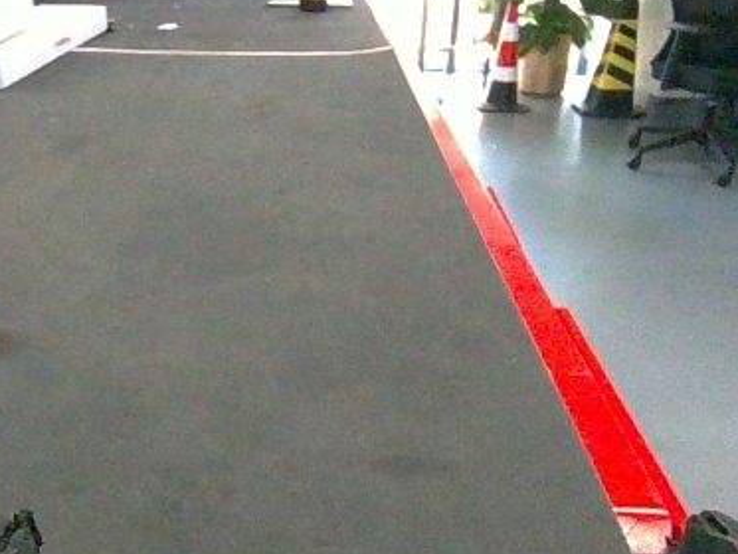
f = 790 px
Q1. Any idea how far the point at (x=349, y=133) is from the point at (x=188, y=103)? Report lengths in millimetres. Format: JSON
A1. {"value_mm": 255}

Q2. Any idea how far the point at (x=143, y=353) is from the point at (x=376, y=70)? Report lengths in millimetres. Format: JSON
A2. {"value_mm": 956}

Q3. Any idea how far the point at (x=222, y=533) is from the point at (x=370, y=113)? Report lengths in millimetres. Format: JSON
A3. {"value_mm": 821}

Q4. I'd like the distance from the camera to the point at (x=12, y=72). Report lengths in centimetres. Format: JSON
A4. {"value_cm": 121.0}

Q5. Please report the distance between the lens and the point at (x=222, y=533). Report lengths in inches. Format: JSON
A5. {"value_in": 14.6}

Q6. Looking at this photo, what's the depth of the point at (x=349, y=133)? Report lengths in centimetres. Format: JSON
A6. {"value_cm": 103.1}

